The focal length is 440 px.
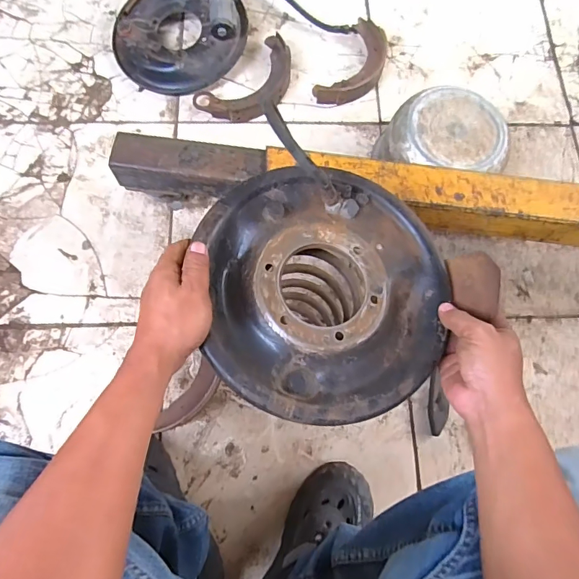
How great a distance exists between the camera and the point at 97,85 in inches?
34.67

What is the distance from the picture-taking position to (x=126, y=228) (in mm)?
786

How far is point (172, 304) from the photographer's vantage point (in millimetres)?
376

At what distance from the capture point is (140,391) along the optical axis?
344 mm

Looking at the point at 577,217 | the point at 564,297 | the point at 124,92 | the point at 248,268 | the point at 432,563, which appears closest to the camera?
the point at 432,563

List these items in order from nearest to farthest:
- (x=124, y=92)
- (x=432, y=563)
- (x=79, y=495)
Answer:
(x=79, y=495), (x=432, y=563), (x=124, y=92)

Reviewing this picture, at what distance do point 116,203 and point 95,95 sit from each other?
0.25m

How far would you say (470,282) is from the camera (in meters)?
0.46

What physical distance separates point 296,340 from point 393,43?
2.598ft

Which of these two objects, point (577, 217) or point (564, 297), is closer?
point (577, 217)

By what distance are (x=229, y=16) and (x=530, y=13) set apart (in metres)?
0.67

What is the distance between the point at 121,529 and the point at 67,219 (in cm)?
64.8

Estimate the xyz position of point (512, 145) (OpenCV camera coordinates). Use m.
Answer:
(0.446, -0.288, 0.876)

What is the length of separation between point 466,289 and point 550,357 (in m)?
0.42

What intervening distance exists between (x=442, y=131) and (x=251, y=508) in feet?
2.20

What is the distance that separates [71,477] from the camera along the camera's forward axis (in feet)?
0.93

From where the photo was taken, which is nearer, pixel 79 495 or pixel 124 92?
pixel 79 495

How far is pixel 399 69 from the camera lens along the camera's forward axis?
912 mm

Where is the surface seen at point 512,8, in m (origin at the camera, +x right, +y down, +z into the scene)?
(0.495, -0.623, 0.973)

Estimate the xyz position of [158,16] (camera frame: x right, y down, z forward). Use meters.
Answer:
(-0.265, -0.552, 0.888)

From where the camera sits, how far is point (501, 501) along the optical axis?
1.085ft

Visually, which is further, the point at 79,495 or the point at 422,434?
the point at 422,434

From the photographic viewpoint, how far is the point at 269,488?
0.67 m
